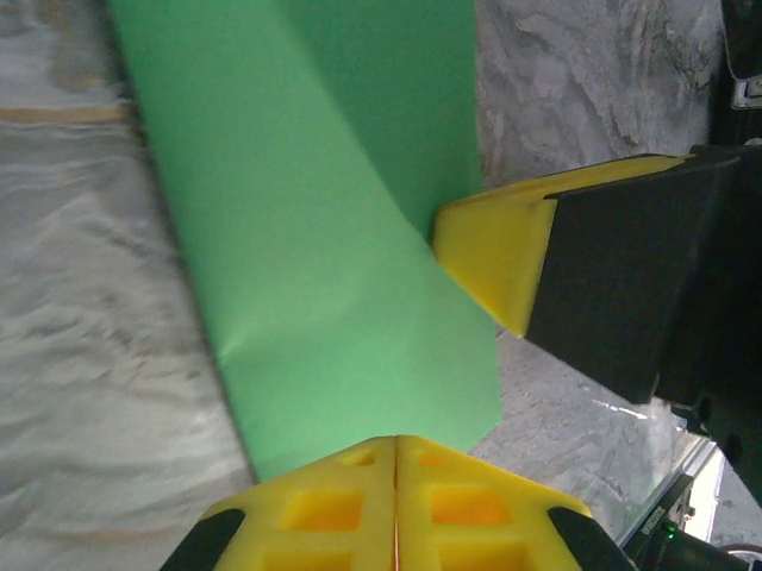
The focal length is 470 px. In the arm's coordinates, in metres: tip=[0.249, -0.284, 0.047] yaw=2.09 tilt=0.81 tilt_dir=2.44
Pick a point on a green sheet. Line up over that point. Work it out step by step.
Green sheet: at (311, 124)
Going straight down, the gripper lands at: (297, 407)
Error right in the image ≈ 0.006 m
Error up in the image ≈ 0.068 m
Image right, in the arm's axes = (cos(yaw), sin(yaw)) = (cos(2.09), sin(2.09)) = (-0.496, 0.868)
Image up, in the arm's axes = (-sin(yaw), cos(yaw)) = (-0.868, -0.496)
Move = error right × image right + error up × image up = 0.006 × (-0.496, 0.868) + 0.068 × (-0.868, -0.496) = (-0.062, -0.029) m
New position = tip + move = (0.249, -0.284) + (-0.062, -0.029) = (0.187, -0.313) m
Distance to move = √((-0.062)² + (-0.029)²) = 0.068 m
Lined up before the move (within 0.02 m)? 0.068 ≥ 0.02, so no
